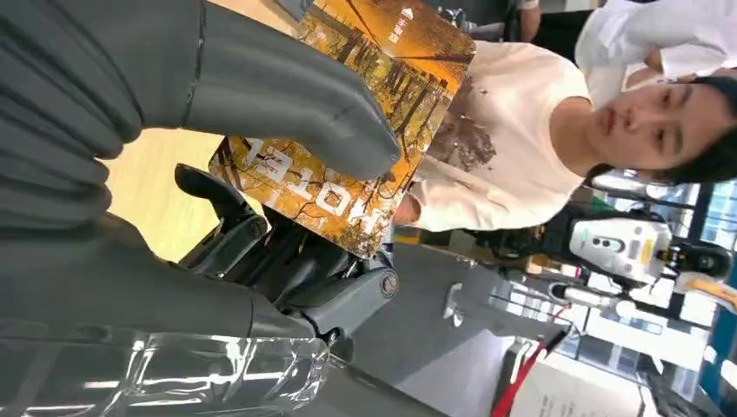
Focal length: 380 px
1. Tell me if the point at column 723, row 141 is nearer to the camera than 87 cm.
Yes.
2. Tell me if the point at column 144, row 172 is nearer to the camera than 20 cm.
No.
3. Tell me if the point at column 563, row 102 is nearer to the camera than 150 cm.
Yes.
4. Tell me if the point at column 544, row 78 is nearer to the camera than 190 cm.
Yes.
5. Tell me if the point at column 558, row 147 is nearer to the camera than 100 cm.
Yes.
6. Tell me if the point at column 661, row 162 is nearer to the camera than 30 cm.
No.
